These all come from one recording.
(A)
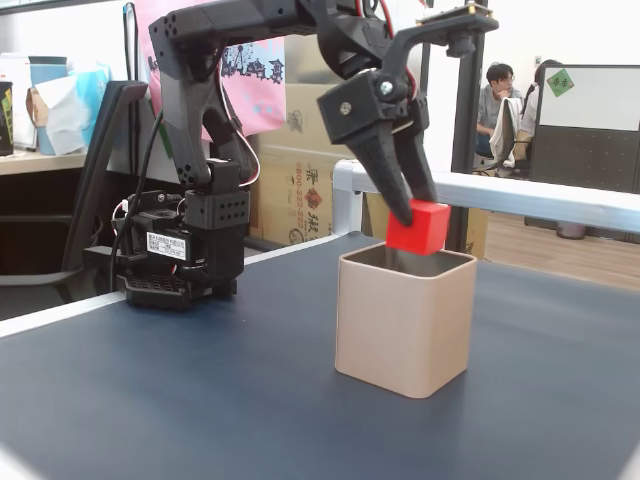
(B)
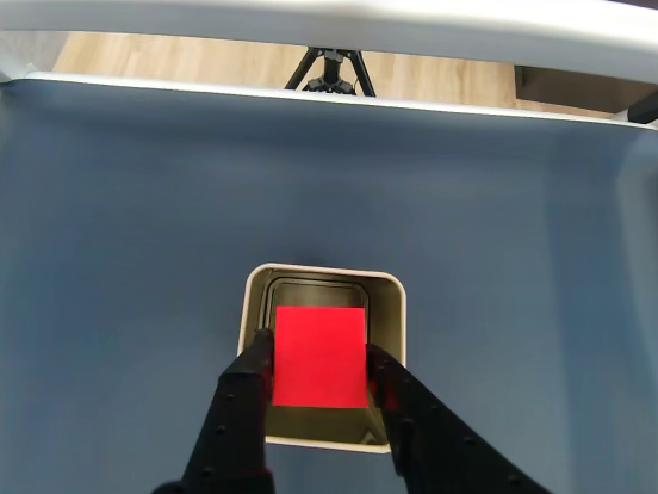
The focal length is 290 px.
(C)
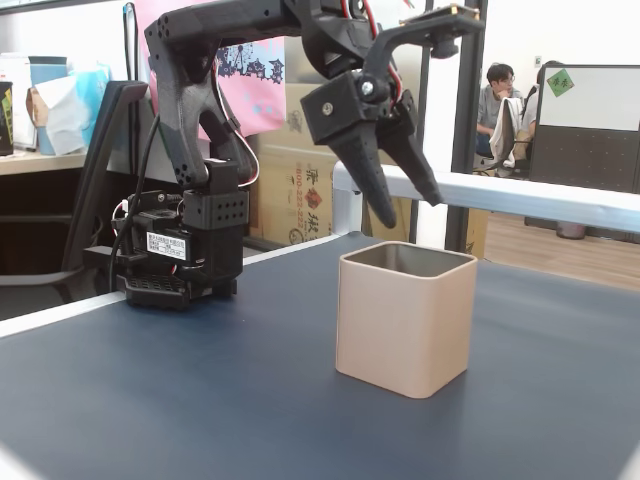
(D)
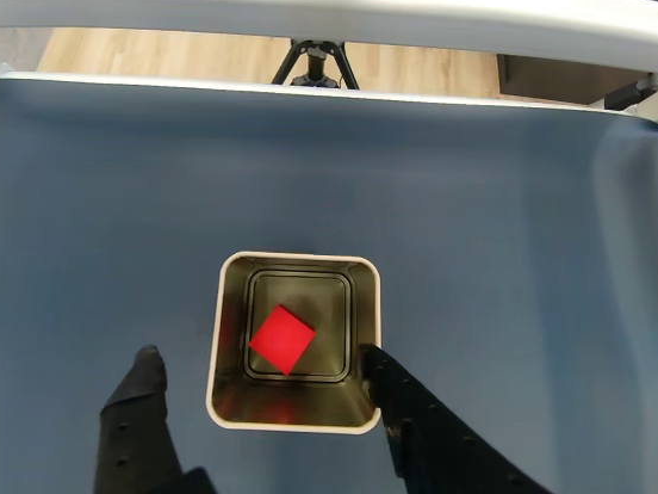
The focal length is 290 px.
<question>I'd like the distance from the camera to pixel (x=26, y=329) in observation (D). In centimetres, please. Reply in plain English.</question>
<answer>19.8 centimetres or so.</answer>
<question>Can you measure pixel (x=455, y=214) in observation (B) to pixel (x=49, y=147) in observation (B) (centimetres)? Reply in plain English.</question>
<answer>About 33.4 centimetres, straight-line.</answer>
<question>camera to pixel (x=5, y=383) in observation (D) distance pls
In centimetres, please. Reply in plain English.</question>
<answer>That's 19.2 centimetres.</answer>
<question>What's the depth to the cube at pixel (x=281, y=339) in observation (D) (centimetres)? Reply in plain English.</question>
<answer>18.4 centimetres or so.</answer>
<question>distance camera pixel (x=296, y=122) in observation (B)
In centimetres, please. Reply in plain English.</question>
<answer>Roughly 23.8 centimetres.</answer>
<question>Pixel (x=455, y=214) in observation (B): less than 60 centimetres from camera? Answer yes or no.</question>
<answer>Yes</answer>
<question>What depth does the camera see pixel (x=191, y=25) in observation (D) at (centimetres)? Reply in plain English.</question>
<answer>It's 14.1 centimetres away.</answer>
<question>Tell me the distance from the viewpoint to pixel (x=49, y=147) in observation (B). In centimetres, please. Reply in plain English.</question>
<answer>Estimated at 21.3 centimetres.</answer>
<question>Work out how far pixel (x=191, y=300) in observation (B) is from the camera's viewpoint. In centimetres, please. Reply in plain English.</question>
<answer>Depth: 21.7 centimetres.</answer>
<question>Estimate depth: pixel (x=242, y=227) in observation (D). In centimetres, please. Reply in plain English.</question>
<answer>It's about 22.5 centimetres away.</answer>
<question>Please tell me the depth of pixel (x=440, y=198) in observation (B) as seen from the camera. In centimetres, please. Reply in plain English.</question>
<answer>The depth is 25.0 centimetres.</answer>
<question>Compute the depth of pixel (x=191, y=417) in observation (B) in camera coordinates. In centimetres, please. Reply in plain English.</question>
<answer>It's 20.9 centimetres away.</answer>
